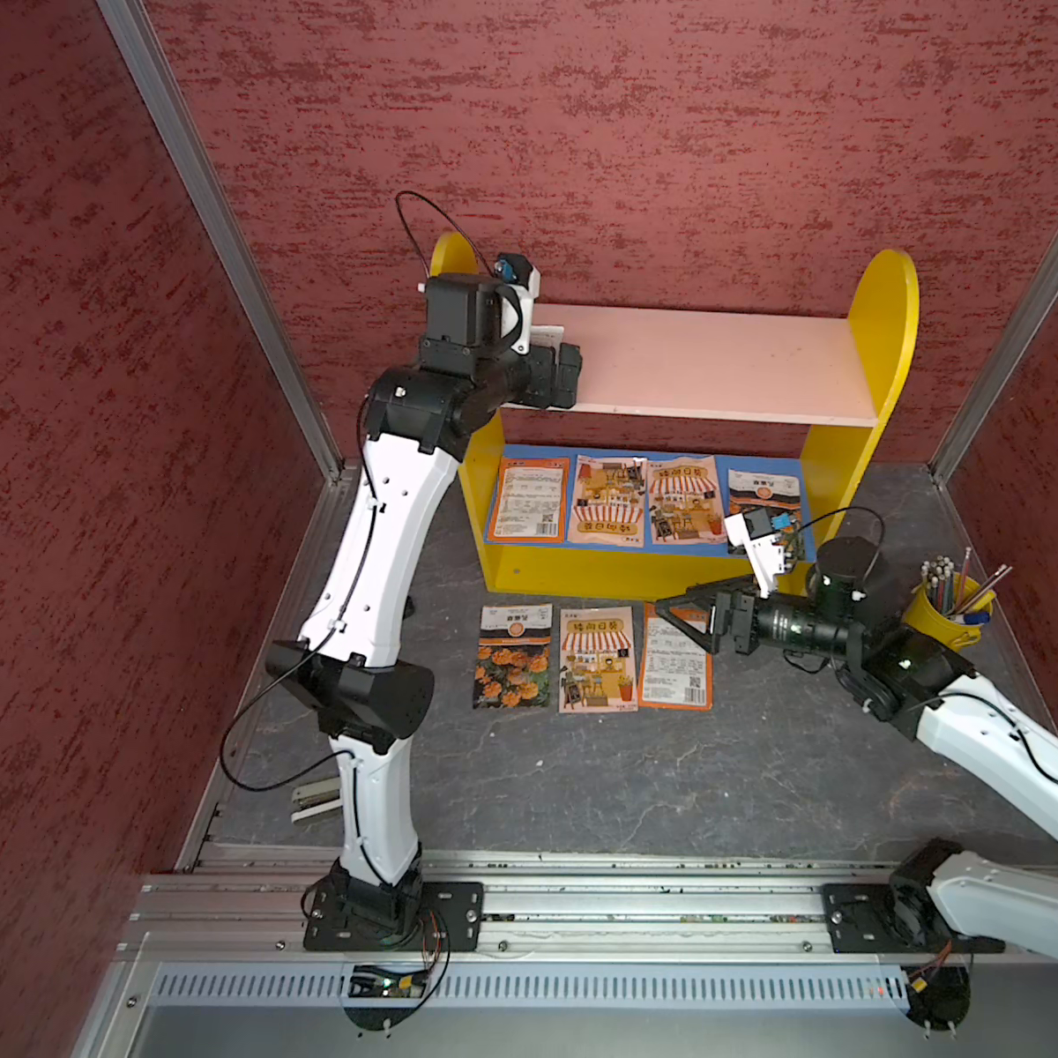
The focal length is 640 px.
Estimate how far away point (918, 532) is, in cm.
116.0
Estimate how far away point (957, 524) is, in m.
1.220
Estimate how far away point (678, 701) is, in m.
0.923
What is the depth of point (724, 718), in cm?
91.9
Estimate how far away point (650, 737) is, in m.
0.903
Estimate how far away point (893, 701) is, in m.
0.549
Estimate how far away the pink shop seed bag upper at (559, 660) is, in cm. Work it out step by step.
Edges: (557, 712), (561, 607)
Physical size ≈ 16.9 cm
Size in the image = sqrt((561 - 557)^2 + (712 - 607)^2) = 105 px
Depth = focal length * physical size / size in the image = 640 * 16.9 / 105 = 103.0 cm
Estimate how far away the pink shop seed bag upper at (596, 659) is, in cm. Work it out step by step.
Edges: (557, 659), (635, 659)
Physical size ≈ 11.8 cm
Size in the image = 635 - 557 = 78 px
Depth = focal length * physical size / size in the image = 640 * 11.8 / 78 = 96.8 cm
